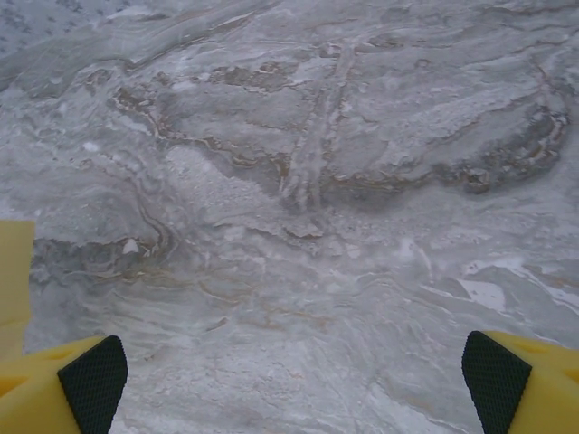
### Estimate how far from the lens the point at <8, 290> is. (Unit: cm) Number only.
32

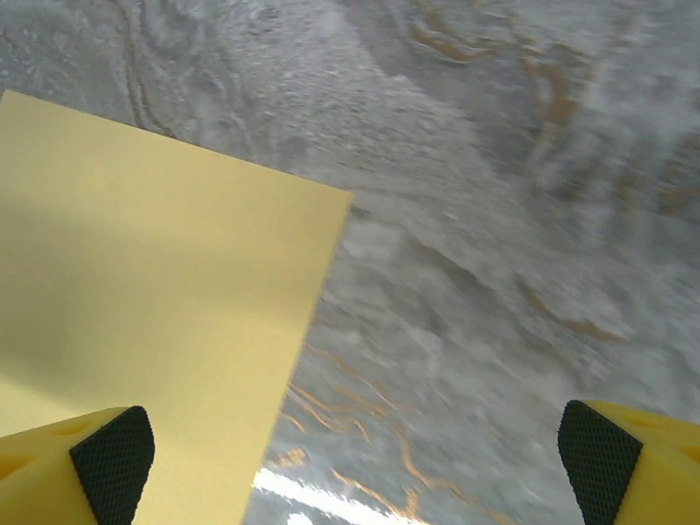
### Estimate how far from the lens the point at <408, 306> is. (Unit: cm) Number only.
16

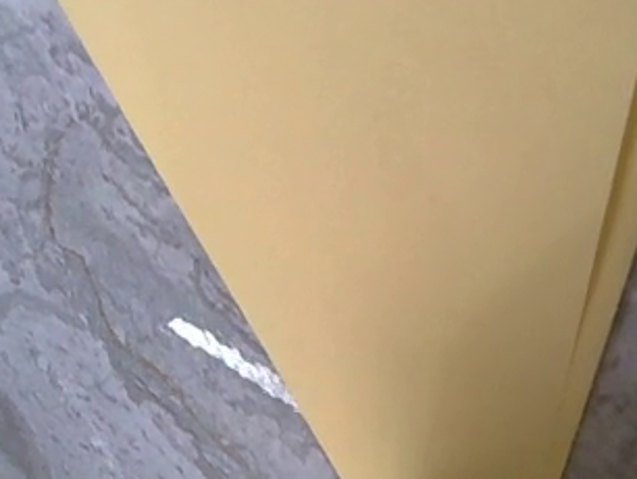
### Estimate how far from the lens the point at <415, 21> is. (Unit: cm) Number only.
7

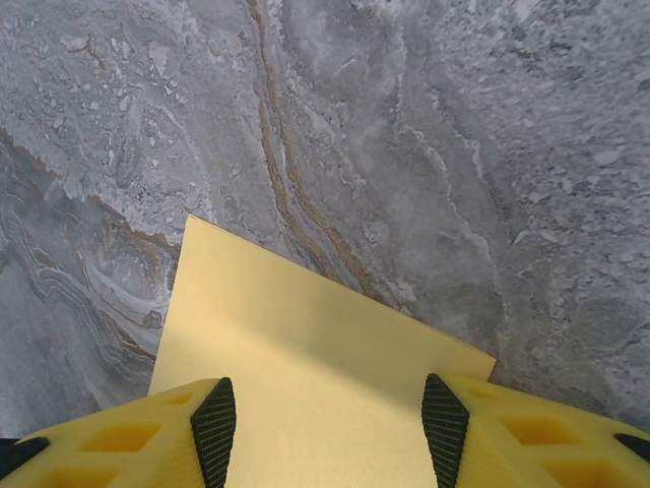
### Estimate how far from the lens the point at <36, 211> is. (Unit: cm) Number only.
16

